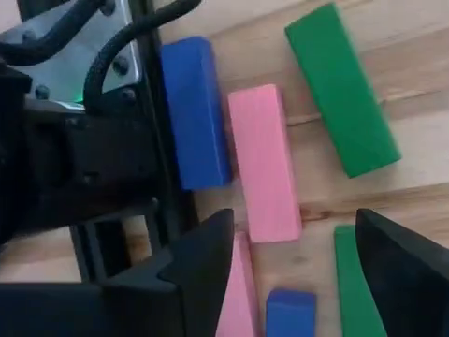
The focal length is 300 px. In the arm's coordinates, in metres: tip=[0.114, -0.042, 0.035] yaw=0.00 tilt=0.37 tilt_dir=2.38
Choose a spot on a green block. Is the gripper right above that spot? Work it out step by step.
Green block: pixel (341, 89)
Where the gripper would land: (318, 196)
Gap right in the image ≈ 0.012 m
Gap up in the image ≈ 0.055 m
Image right, in the arm's axes = (cos(yaw), sin(yaw)) = (cos(0.00), sin(0.00)) = (1.000, 0.000)
Image up, in the arm's axes = (-sin(yaw), cos(yaw)) = (0.000, 1.000)
Move = gap right × image right + gap up × image up = 0.012 × (1.000, 0.000) + 0.055 × (0.000, 1.000) = (0.012, 0.055) m
New position = tip + move = (0.114, -0.042) + (0.012, 0.055) = (0.126, 0.013) m
Length of the move = √(0.012² + 0.055²) = 0.056 m
Lined up (within 0.02 m)? 0.056 ≥ 0.02, so no
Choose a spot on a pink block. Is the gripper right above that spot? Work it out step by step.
Pink block: pixel (264, 159)
Where the gripper would land: (318, 196)
Gap right in the image ≈ -0.027 m
Gap up in the image ≈ 0.020 m
Image right, in the arm's axes = (cos(yaw), sin(yaw)) = (cos(0.00), sin(0.00)) = (1.000, 0.000)
Image up, in the arm's axes = (-sin(yaw), cos(yaw)) = (0.000, 1.000)
Move = gap right × image right + gap up × image up = -0.027 × (1.000, 0.000) + 0.020 × (0.000, 1.000) = (-0.027, 0.020) m
New position = tip + move = (0.114, -0.042) + (-0.027, 0.020) = (0.087, -0.022) m
Length of the move = √((-0.027)² + 0.020²) = 0.034 m
Lined up (within 0.02 m)? 0.034 ≥ 0.02, so no
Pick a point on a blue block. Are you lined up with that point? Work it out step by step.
Blue block: pixel (194, 112)
Where the gripper would land: (318, 196)
Gap right in the image ≈ -0.064 m
Gap up in the image ≈ 0.045 m
Image right, in the arm's axes = (cos(yaw), sin(yaw)) = (cos(0.00), sin(0.00)) = (1.000, 0.000)
Image up, in the arm's axes = (-sin(yaw), cos(yaw)) = (0.000, 1.000)
Move = gap right × image right + gap up × image up = -0.064 × (1.000, 0.000) + 0.045 × (0.000, 1.000) = (-0.064, 0.045) m
New position = tip + move = (0.114, -0.042) + (-0.064, 0.045) = (0.050, 0.003) m
Length of the move = √((-0.064)² + 0.045²) = 0.078 m
Lined up (within 0.02 m)? 0.078 ≥ 0.02, so no
